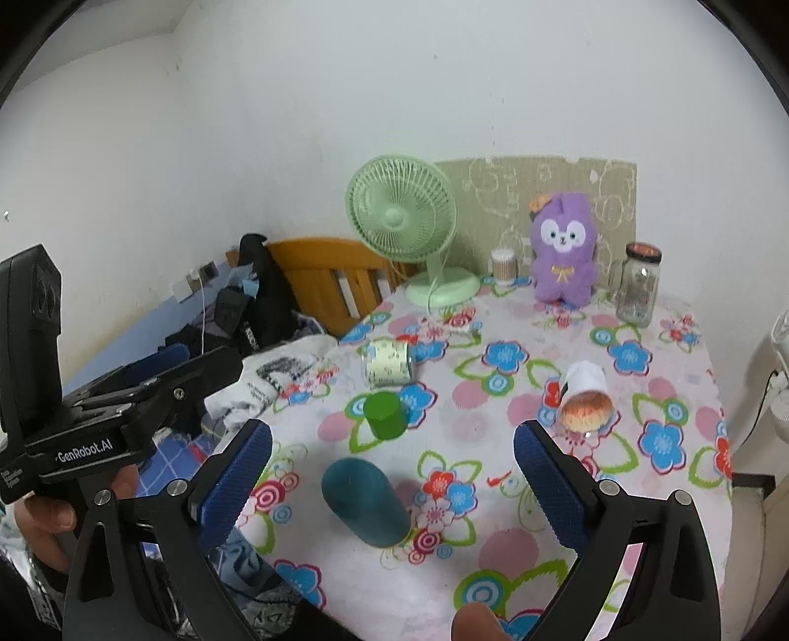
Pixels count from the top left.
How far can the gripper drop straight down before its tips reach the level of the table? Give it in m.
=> 0.220 m
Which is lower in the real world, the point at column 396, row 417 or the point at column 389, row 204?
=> the point at column 396, row 417
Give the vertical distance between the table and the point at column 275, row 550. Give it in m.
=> 0.000 m
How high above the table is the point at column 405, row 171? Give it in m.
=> 0.292 m
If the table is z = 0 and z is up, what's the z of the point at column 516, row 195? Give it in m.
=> 0.199 m
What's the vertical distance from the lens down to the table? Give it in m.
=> 0.320 m
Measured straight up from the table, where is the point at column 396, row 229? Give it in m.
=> 0.190 m
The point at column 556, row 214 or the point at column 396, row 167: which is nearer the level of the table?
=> the point at column 556, row 214
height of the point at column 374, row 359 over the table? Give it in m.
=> 0.060 m
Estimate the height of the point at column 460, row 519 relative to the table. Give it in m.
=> 0.000 m
